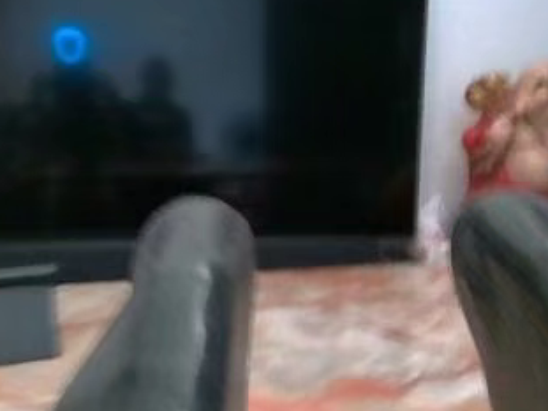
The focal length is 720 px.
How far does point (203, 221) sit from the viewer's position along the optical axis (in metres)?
0.092

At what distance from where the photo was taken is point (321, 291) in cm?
82.7

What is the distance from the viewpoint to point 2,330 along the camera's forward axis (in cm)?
61.1

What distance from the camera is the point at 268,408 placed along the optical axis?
531mm

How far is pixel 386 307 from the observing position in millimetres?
769

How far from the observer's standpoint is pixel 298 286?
0.851 m

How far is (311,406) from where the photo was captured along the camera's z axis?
535 millimetres

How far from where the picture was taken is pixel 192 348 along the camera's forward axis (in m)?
0.066
